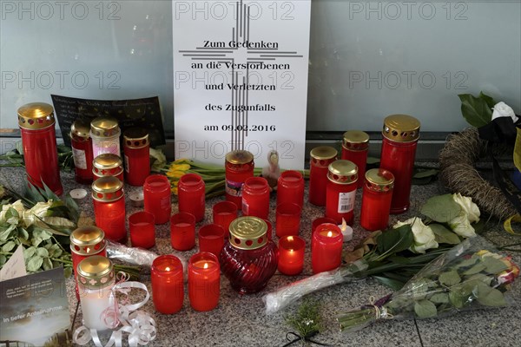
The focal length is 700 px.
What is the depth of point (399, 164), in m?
1.454
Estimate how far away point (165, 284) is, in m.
1.212
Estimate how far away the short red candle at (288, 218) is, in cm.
142.3
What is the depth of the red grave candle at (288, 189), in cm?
148.4
